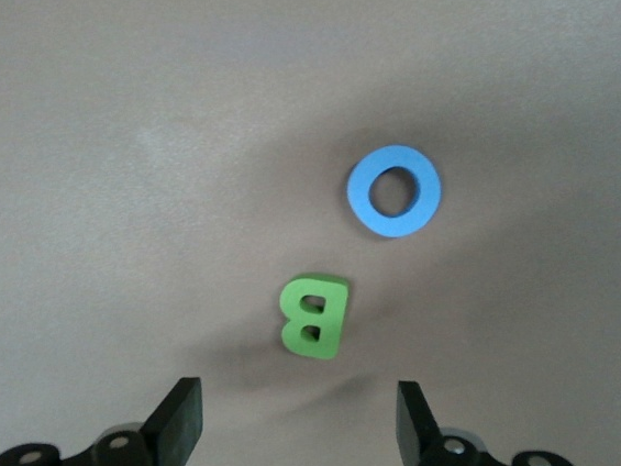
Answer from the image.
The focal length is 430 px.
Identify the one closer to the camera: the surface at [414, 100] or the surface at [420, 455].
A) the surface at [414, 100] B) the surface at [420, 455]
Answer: B) the surface at [420, 455]
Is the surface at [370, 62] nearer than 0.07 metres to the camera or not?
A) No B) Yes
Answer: A) No
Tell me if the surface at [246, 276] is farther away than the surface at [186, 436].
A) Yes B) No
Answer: A) Yes
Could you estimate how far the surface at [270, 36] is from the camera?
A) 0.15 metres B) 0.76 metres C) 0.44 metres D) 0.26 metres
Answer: A) 0.15 metres
